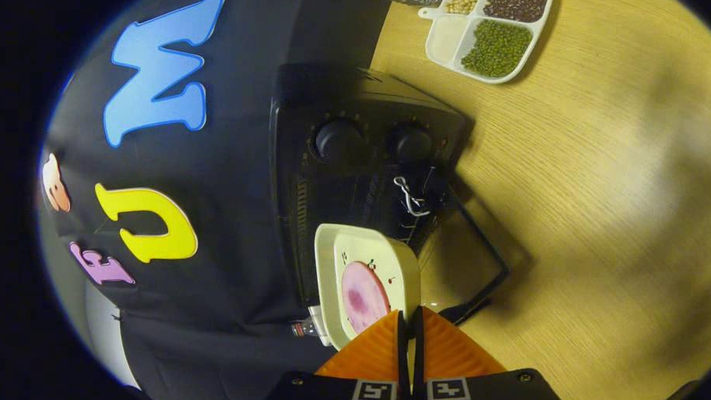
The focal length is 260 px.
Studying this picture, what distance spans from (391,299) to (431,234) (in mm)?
194

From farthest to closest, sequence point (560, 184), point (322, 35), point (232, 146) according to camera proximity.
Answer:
point (232, 146), point (322, 35), point (560, 184)

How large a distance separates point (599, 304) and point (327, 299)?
0.895 feet

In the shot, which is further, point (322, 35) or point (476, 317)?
point (322, 35)

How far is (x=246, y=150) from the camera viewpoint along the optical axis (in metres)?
0.516

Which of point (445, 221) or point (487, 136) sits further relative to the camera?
point (445, 221)

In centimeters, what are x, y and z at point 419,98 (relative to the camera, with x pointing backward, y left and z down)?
(-22.3, -5.9, -11.5)

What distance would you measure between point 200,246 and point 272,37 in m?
0.624

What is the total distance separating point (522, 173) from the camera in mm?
182

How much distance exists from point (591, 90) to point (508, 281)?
0.221 m

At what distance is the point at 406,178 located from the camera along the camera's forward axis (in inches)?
9.92

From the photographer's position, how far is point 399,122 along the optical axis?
7.89 inches

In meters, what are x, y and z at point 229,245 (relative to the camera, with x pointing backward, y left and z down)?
(-0.657, 0.377, 0.142)

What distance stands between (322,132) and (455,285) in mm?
259

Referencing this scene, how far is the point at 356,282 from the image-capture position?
0.197 meters

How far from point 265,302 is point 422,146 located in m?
0.823

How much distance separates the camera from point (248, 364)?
77.8 centimetres

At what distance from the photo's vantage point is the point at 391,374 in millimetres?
72

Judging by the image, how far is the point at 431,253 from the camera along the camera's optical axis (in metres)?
0.330

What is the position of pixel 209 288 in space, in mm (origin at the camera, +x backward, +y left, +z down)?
(-690, 514, 322)

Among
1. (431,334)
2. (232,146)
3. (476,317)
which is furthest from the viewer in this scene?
(232,146)

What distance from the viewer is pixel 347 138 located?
184 millimetres

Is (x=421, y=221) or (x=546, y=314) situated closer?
(x=546, y=314)
